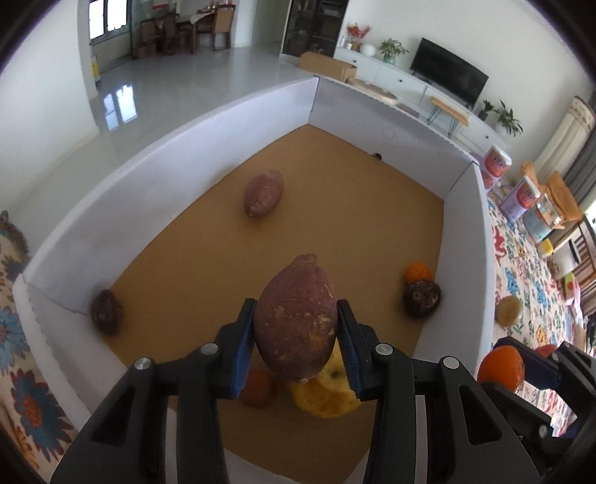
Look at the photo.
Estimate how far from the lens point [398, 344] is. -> around 0.197 m
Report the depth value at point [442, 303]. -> around 0.198 m
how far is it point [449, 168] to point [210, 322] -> around 0.393 m
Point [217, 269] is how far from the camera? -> around 0.210 m
